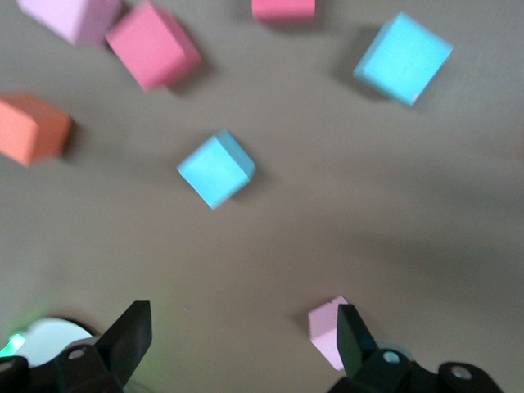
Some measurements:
If a wiper moved rightward across the whole photo, which would it pass later, the light blue cube at (404,56) or the pink block at (80,20)?
Options: the pink block | the light blue cube
the light blue cube
If a tool sits on the right side of the light blue cube at (404,56) in the camera's view and pushes it sideways, will the light blue cube at (404,56) move away from the gripper?
Options: yes | no
no
Suppose the robot picks up the pink cube at (150,41), then the orange cube at (35,128). Which way does its hand move between the picks, left or right?
Options: left | right
left
From the camera's view, if the gripper moved a little leftward, would the space between it and the pink cube at (150,41) get larger or smaller?
Options: smaller | larger
smaller
